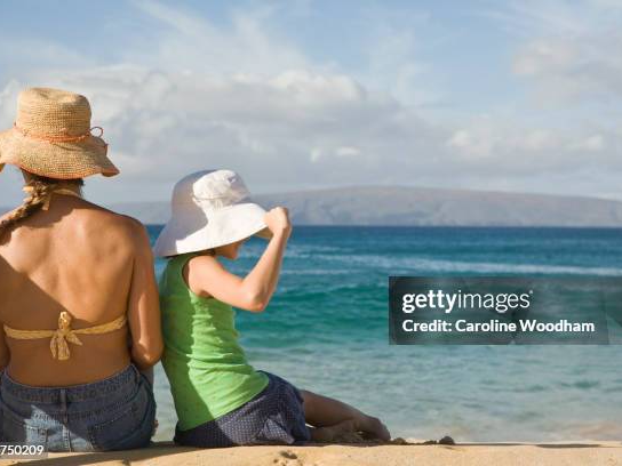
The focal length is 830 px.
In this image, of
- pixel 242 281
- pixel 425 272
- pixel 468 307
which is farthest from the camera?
pixel 425 272

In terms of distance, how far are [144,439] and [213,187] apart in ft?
3.30

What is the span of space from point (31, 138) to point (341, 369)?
580 centimetres

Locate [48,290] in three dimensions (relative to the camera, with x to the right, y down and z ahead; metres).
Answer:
(-0.93, 0.20, 2.97)

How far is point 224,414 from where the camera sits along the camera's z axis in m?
3.16

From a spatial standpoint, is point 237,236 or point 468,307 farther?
point 468,307

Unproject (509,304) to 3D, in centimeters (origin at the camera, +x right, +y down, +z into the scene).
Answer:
(265, 96, 1110)

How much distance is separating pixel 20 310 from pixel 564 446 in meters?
2.33

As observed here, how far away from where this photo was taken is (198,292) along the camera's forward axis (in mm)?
3086

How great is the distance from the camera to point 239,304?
292 cm

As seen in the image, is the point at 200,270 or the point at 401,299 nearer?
the point at 200,270

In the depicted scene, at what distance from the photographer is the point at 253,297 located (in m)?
2.85

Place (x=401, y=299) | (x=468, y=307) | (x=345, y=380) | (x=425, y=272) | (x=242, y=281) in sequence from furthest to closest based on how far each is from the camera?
(x=425, y=272)
(x=468, y=307)
(x=401, y=299)
(x=345, y=380)
(x=242, y=281)

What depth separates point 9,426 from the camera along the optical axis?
3.14 meters

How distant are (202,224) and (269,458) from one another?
90cm

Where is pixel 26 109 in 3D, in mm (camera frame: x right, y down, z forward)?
(-1058, -462, 3125)

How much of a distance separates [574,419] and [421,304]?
5.53m

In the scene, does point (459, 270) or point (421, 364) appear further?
point (459, 270)

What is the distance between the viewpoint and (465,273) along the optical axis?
28971 mm

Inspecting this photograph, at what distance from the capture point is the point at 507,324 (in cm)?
996

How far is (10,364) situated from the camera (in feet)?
10.4

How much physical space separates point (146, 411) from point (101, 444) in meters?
0.23

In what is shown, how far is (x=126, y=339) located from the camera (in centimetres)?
316
